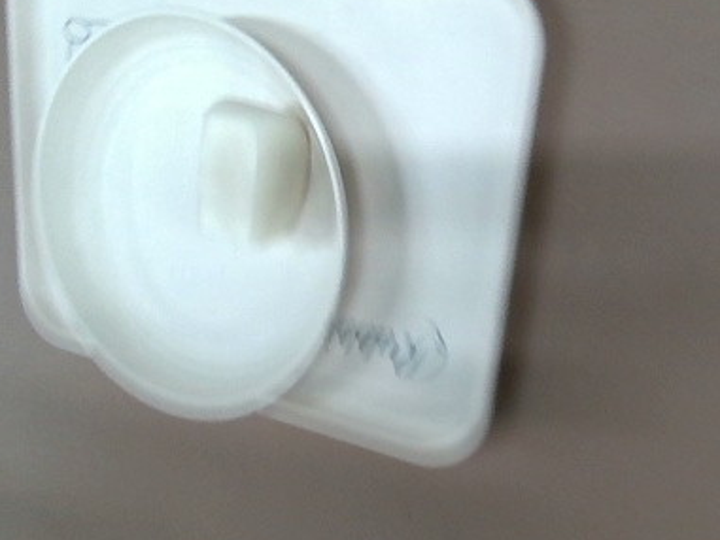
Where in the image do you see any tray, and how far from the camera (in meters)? 454,112, 0.321 metres
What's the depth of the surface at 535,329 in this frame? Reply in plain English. 0.320 metres.
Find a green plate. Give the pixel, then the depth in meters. I don't see any green plate in this image.
